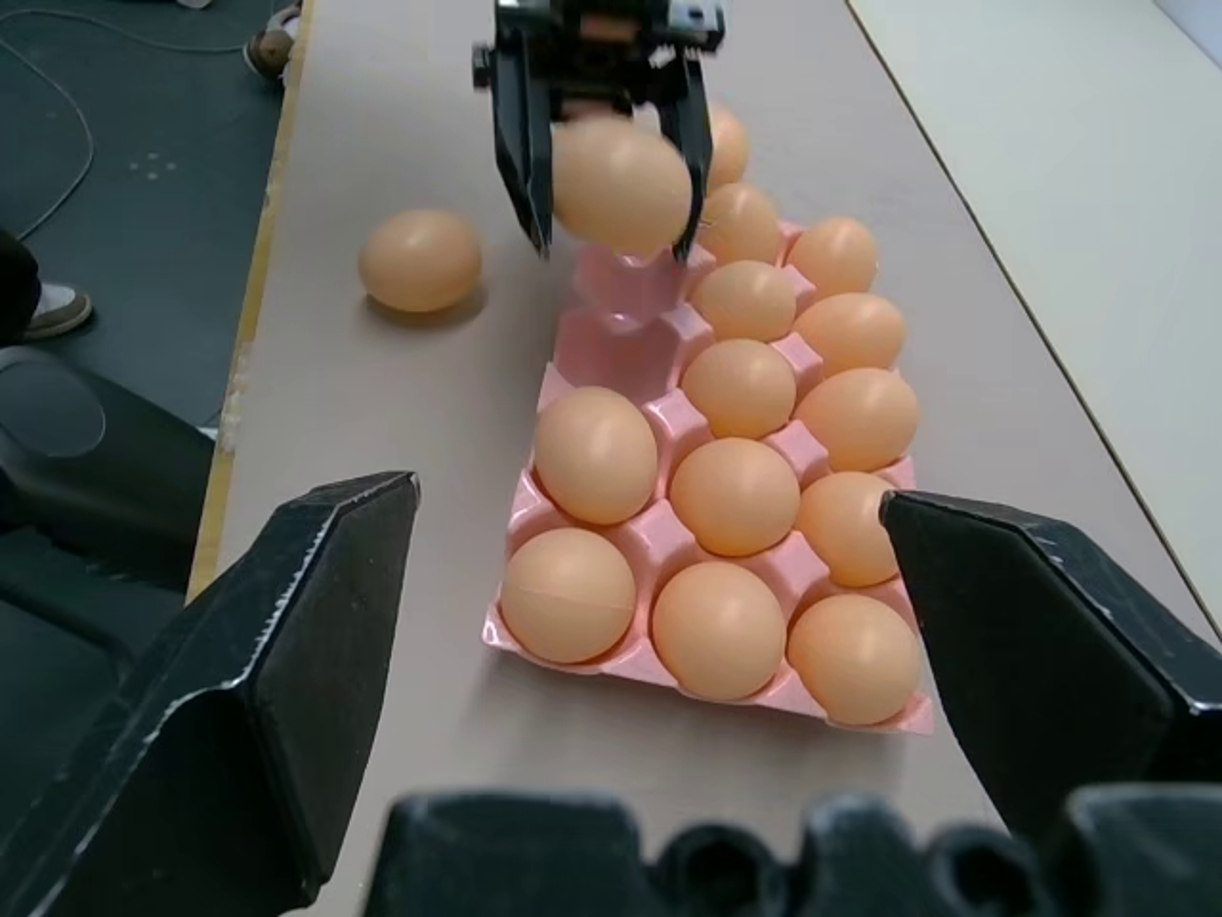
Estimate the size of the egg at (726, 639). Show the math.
Real size ≈ 3.9 cm
Opposite edges: (678, 575), (762, 687)
Apparent size = √((762 − 678)² + (687 − 575)²) = 140 px
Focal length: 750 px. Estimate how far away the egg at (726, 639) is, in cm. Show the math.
Distance from the camera = focal length × real size ÷ apparent size = 750 × 3.9 ÷ 140 = 20.9 cm
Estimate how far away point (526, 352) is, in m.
0.307
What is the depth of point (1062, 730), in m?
0.068
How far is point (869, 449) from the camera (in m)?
0.269
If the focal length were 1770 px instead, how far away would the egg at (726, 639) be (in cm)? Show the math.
Distance from the camera = focal length × real size ÷ apparent size = 1770 × 3.9 ÷ 140 = 49.3 cm
